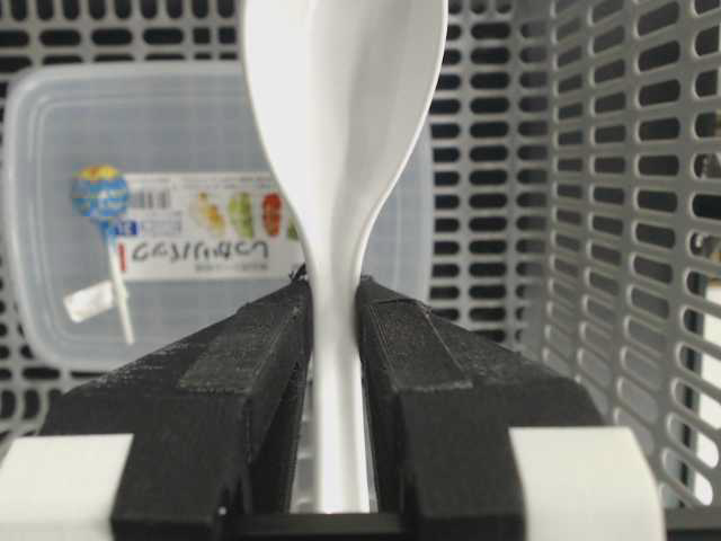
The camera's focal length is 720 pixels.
The distance from the surface at (89, 353) to the surface at (183, 175) is 4 inches.
The distance from the surface at (566, 169) to the colourful label at (135, 247) is 10 inches.
The distance from the surface at (588, 166) to the surface at (374, 247) is 5 inches.
The distance from the surface at (18, 185) to the surface at (95, 95) is 2 inches.
In camera coordinates, the colourful label at (135, 247) has a depth of 14 inches.
Looking through the camera, the surface at (18, 185) is about 14 inches away.
